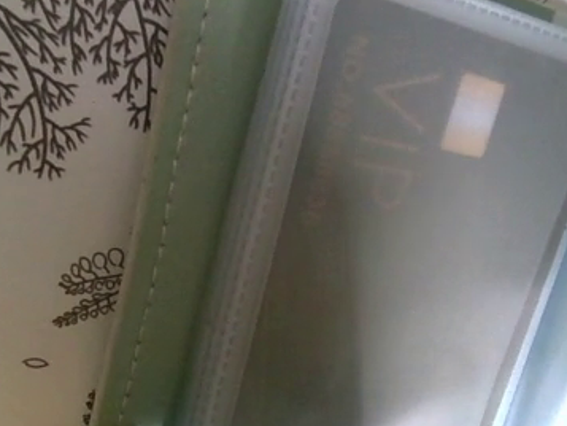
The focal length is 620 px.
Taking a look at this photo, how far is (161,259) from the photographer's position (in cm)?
8.5

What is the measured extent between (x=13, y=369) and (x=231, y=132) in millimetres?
45

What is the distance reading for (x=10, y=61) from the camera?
0.074 m

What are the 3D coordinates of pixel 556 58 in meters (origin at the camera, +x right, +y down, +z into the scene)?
(0.041, -0.023, 0.094)

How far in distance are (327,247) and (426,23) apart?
0.032 m

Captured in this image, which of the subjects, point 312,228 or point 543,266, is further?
point 543,266

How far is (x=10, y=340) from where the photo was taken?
0.083 metres

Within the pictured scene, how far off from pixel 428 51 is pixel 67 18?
4.7 cm

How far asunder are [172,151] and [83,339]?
3.0 centimetres

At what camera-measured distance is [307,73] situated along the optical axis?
3.06 inches

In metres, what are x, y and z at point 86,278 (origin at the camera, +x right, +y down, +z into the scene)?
(-0.027, 0.009, 0.085)

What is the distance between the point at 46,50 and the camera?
75 mm

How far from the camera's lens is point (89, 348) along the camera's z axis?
88mm

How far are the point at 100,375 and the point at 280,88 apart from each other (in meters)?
0.049

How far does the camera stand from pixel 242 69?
81 mm

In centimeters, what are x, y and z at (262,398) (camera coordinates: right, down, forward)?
(-0.3, 2.7, 8.9)

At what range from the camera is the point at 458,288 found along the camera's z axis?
9.9 centimetres

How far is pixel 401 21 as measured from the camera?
0.081m

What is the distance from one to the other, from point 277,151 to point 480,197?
0.116 ft
